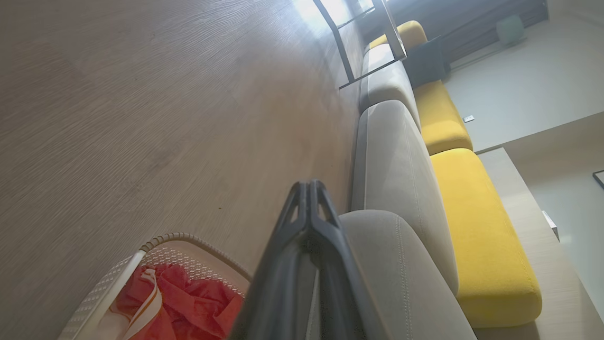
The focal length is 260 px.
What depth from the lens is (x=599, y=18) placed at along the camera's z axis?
2282 millimetres

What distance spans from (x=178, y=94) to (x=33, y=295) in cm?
46.0

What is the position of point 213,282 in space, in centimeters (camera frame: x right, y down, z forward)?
(-15.1, 19.2, 45.9)

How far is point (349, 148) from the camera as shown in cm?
143.0

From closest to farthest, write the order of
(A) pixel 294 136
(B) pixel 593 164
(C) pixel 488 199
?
1. (A) pixel 294 136
2. (C) pixel 488 199
3. (B) pixel 593 164

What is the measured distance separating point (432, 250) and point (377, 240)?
1.390ft

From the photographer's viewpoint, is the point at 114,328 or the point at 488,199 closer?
the point at 114,328

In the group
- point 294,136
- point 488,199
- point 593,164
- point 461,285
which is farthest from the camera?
point 593,164

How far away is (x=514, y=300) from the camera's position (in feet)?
3.54

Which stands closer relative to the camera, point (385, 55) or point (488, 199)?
point (488, 199)

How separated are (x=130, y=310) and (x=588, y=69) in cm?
339.7

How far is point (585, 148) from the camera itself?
1.89 m

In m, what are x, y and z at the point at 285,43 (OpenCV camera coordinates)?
(-0.080, -0.606, 1.203)

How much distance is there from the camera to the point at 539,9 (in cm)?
264.3

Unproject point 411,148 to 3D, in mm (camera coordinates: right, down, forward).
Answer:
(535, -108, 1238)

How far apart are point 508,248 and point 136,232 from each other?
1.49 metres

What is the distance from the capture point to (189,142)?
2.039ft

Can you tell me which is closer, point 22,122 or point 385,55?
point 22,122

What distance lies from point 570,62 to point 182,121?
334.0 cm

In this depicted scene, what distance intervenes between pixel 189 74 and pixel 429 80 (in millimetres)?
2515

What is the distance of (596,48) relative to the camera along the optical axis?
2.10 m

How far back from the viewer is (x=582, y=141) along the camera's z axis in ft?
6.15

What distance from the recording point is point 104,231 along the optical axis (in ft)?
1.42
